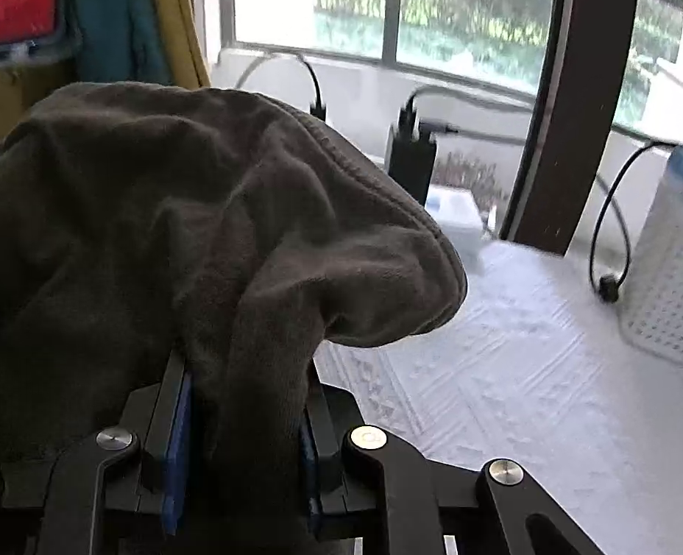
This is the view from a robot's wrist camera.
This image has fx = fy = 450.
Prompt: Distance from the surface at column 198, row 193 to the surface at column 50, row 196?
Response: They're about 5 centimeters apart.

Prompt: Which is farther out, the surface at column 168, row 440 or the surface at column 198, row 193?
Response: I'd go with the surface at column 198, row 193.

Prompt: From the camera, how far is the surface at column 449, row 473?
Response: Around 8 centimeters.

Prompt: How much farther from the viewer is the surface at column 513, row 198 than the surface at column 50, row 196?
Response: The surface at column 513, row 198 is farther by 36 centimeters.

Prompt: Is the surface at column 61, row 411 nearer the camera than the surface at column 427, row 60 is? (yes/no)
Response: yes

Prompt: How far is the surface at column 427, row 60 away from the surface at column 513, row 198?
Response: Somewhere around 145 centimeters.

